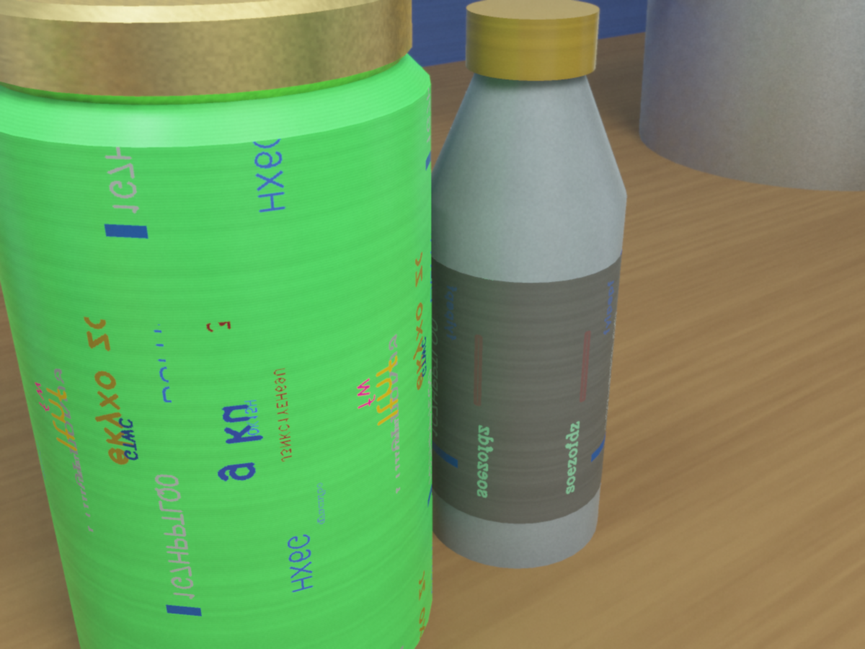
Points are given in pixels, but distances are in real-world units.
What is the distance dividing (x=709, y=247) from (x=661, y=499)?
20.6 cm

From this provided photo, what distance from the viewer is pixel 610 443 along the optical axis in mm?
318

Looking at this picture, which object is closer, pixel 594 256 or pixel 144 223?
pixel 144 223

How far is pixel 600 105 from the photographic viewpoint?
27.76 inches

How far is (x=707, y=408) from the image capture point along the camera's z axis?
338 millimetres

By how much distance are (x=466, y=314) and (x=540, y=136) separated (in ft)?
0.15

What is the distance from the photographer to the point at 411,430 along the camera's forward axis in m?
0.20

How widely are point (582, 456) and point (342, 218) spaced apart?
0.12 meters

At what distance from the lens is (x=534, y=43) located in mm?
212

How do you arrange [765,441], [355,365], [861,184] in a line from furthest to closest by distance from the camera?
[861,184] → [765,441] → [355,365]

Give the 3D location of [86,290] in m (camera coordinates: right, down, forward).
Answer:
(-0.058, -0.006, 0.165)

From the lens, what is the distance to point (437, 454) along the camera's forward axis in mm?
264

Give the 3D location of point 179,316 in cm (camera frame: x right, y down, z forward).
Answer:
(-4.2, -0.1, 16.5)

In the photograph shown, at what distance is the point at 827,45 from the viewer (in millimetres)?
505

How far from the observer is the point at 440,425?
25.8 centimetres

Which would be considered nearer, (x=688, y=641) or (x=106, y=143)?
(x=106, y=143)

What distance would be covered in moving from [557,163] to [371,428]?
0.07m
